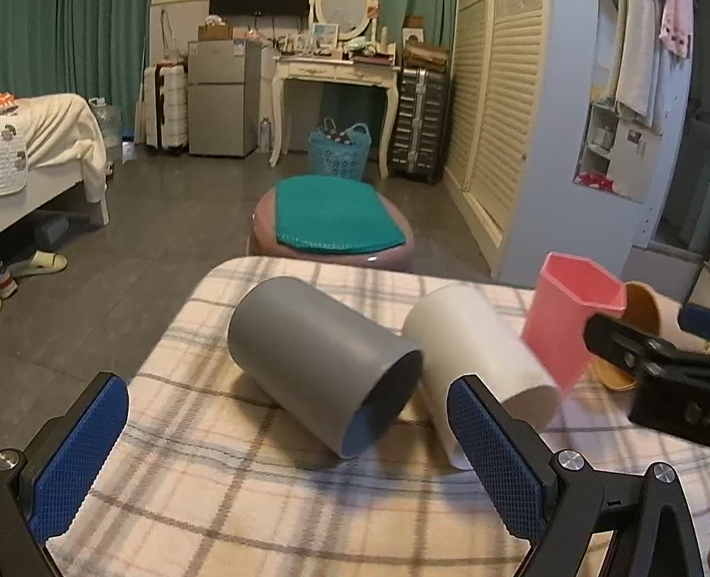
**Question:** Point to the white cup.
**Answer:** (479,359)

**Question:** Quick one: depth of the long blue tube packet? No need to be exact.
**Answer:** I don't see any long blue tube packet in this image.

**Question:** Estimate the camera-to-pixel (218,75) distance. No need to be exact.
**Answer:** The camera is separated from pixel (218,75) by 211 centimeters.

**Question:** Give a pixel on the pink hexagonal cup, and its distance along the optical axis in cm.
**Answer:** (565,321), 21 centimeters

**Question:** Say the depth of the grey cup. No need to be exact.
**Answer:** The grey cup sits 19 centimeters from the camera.

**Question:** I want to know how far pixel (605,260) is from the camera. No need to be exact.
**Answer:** Relative to the camera, pixel (605,260) sits at a depth of 139 centimeters.

